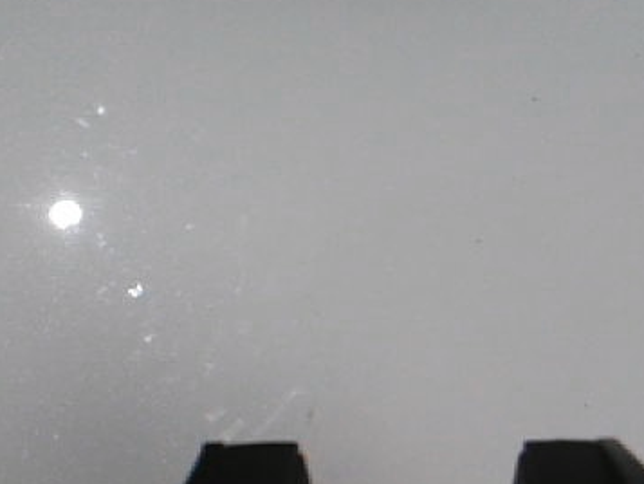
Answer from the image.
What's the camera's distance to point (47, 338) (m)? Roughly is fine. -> about 0.34 meters
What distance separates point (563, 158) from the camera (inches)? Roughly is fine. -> about 16 inches
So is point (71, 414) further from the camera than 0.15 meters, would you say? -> yes
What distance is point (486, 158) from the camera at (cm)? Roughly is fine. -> about 40 centimeters
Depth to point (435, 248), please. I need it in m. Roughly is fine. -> about 0.37 meters
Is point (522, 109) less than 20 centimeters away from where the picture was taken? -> no
